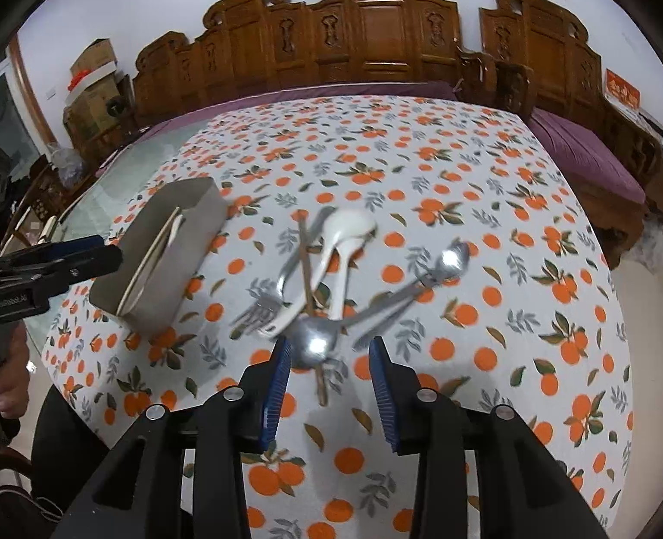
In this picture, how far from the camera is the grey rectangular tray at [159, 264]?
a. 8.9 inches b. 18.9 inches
a
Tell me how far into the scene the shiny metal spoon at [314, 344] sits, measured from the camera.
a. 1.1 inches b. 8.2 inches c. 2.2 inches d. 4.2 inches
b
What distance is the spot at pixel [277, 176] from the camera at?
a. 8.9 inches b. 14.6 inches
b
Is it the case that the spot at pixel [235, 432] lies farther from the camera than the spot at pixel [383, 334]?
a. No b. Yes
a
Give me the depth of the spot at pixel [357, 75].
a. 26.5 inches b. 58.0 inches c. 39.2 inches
c
